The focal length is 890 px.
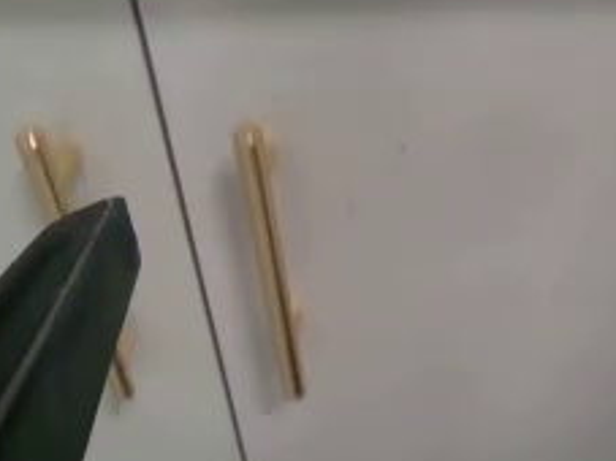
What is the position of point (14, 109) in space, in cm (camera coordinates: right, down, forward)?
(-10.1, -4.2, 31.9)

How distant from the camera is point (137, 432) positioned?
458 millimetres

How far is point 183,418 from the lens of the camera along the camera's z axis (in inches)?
17.60

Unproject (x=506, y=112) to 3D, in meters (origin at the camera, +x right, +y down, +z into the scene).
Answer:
(0.070, -0.042, 0.309)

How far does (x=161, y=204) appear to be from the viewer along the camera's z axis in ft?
1.142

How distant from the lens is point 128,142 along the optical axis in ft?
1.074

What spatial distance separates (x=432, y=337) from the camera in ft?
1.301

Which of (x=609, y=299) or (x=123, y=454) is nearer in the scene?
(x=609, y=299)

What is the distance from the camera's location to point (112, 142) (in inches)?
12.90

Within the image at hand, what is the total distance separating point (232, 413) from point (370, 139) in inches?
7.29

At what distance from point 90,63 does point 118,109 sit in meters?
0.020

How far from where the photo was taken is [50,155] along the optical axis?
1.089 ft

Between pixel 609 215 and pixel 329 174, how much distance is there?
0.112 metres

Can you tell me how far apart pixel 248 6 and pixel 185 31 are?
0.023 metres

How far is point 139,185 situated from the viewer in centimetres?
34.0

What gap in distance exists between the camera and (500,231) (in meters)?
0.350

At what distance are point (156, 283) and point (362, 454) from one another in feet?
0.518

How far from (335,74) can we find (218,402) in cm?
20.0

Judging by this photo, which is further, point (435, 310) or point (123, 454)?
point (123, 454)

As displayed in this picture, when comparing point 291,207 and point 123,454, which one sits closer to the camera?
point 291,207

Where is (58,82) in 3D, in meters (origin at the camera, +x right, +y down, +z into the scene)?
(-0.084, -0.050, 0.310)
